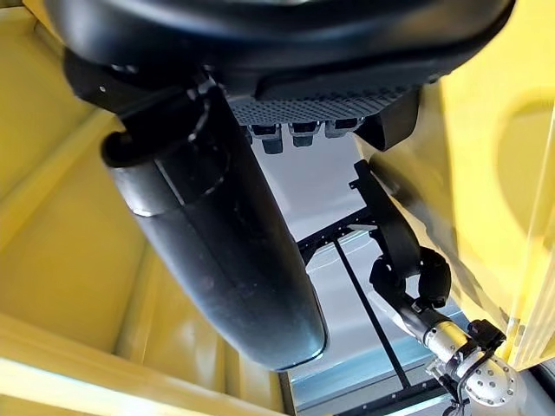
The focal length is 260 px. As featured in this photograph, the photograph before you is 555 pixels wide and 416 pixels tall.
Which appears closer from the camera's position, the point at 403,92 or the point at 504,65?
the point at 403,92

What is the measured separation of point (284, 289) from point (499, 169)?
0.535 feet

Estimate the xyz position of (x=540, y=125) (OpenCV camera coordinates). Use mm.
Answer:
(121, -41, 120)

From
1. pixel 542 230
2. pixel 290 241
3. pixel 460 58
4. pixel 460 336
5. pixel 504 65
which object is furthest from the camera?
pixel 460 336

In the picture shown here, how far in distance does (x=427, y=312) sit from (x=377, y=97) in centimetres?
40.7

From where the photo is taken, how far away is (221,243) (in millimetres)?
61

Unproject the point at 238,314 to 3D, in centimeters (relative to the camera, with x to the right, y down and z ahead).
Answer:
(-1.1, 2.7, 7.1)

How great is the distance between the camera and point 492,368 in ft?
1.05

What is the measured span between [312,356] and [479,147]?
16.2cm

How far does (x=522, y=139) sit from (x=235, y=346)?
164 millimetres

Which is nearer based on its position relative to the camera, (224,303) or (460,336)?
(224,303)

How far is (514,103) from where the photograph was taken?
0.401ft

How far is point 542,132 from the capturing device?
122 millimetres

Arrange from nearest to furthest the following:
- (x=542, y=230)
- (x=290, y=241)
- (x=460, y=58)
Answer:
(x=460, y=58), (x=290, y=241), (x=542, y=230)

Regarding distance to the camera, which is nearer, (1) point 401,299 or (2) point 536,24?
(2) point 536,24

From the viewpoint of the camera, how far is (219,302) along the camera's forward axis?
2.73 inches

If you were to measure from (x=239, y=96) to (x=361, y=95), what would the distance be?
0.096 ft

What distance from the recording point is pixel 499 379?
31.4 cm

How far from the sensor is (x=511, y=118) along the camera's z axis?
12.9cm

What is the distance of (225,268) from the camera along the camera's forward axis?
6.4cm

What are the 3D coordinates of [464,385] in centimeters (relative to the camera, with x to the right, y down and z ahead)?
(23.3, 21.4, 32.6)

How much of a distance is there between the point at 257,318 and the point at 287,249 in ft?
0.07

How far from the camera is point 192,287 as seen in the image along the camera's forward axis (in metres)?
0.07
